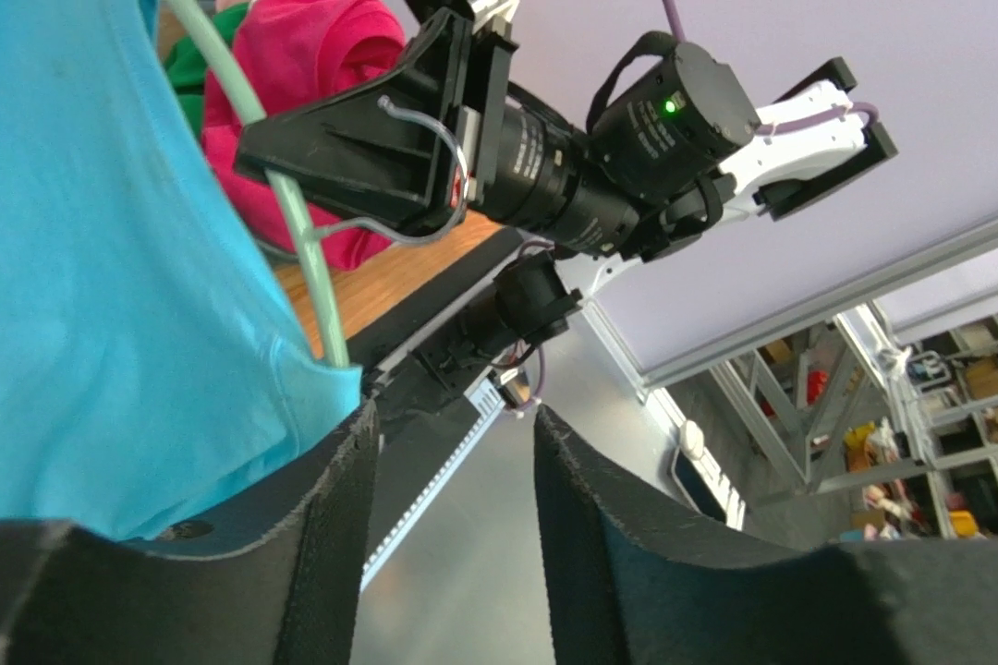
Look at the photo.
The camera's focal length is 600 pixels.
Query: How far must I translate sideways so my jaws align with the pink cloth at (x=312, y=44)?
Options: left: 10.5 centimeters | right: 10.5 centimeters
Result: left: 10.5 centimeters
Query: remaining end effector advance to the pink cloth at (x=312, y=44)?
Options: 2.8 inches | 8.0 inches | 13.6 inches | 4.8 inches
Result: 13.6 inches
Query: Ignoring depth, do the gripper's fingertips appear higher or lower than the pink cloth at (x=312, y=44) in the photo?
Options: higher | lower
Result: lower
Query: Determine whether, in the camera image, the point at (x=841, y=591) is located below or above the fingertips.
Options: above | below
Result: below
